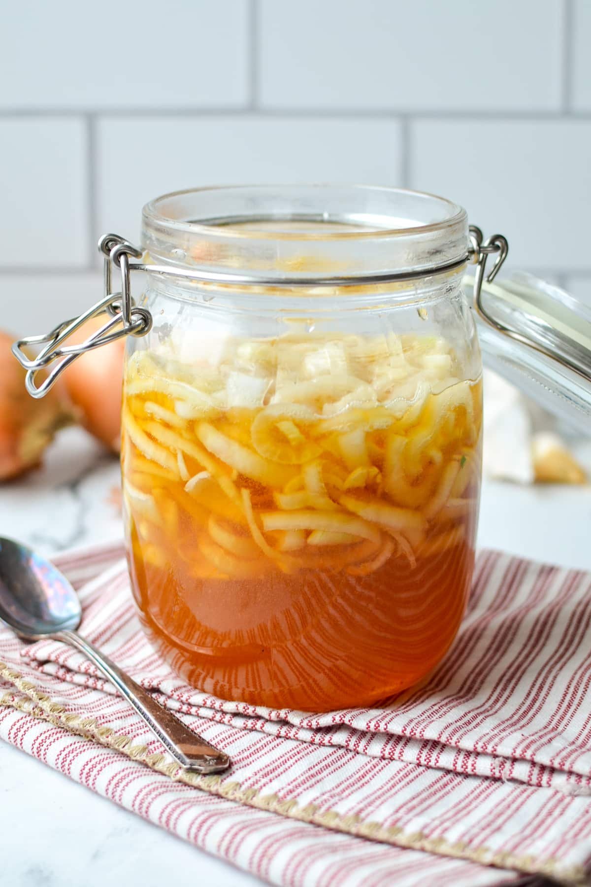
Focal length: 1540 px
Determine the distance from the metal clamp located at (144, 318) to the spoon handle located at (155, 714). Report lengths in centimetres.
12.4 cm.
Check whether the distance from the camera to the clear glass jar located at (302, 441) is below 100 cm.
Yep.
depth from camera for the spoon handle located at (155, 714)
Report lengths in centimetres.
48.1 cm.
